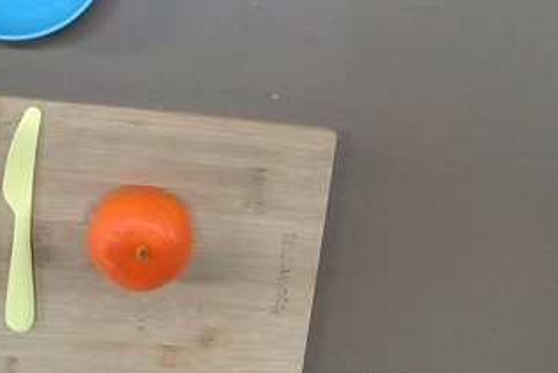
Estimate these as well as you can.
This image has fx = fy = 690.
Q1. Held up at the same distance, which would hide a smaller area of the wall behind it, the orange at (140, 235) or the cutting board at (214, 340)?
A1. The orange.

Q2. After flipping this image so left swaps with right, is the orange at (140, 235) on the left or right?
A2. Right.

